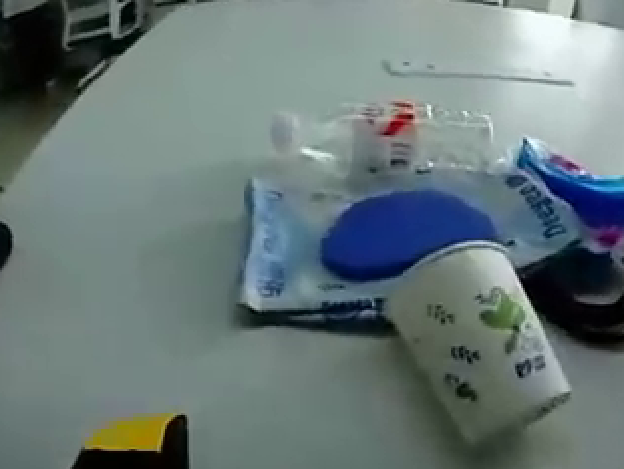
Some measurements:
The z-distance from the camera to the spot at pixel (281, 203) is 0.290 m.
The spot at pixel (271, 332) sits 0.232 m from the camera.
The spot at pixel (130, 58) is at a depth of 0.636 m.
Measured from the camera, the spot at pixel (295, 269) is 0.254 m away.
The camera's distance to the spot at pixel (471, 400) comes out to 0.150 m.
